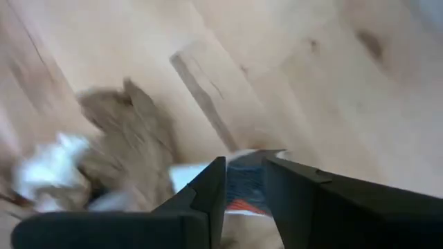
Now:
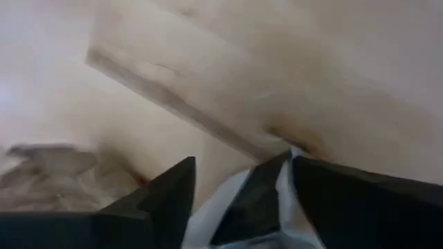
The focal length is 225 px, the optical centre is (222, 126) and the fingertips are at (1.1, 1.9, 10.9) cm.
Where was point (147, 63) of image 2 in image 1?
[206, 79]
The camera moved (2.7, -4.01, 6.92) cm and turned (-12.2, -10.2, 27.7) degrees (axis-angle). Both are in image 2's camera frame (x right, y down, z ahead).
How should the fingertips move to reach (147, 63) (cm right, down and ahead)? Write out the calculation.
Same point in image 1: (206, 79)
Lens distortion: small
With the camera's turn undone = (206, 79) rotated by (12.2, 10.2, -27.7) degrees = (212, 32)
Parallax in x = 212 − 147 = 65 px
Pixels from centre = 212 − 222 = -10 px
Depth = (focal length × move right − pixels from centre × move ahead) / parallax = (225 × 2.7 − (-10) × 6.92) / 65 = (607.5 − (-69.2)) / 65 = 676.7 / 65 = 10.4 cm
Right of the camera = (x − centre x) × depth / focal length = (147 − 222) × 10.4 / 225 = -3.5 cm
Down from the camera = (y − centre y) × depth / focal length = (63 − 126) × 10.4 / 225 = -2.9 cm
From the fingertips = (right, down, depth) − fingertips = (-3.5, -2.9, 10.4) − (1.1, 1.9, 10.9) = (-4.6, -4.8, -0.5) cm
Would the fingertips close on that exact spot? no
